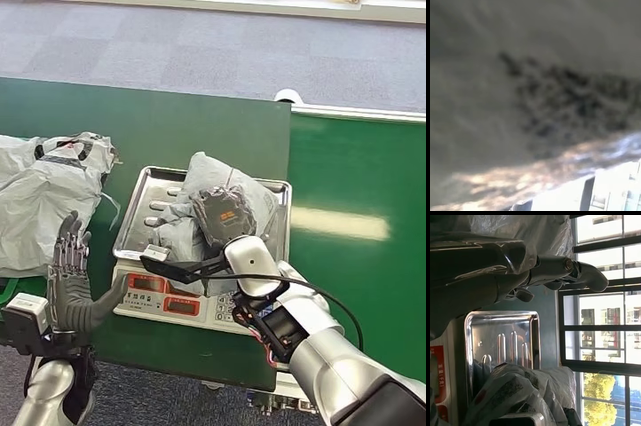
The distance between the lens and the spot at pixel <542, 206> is 2.43 m.
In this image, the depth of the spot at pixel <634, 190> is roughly 2.25 m.
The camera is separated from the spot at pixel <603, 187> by 2.32 m.
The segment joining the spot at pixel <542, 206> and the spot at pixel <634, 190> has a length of 0.79 m.
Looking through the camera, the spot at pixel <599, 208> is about 2.31 m away.
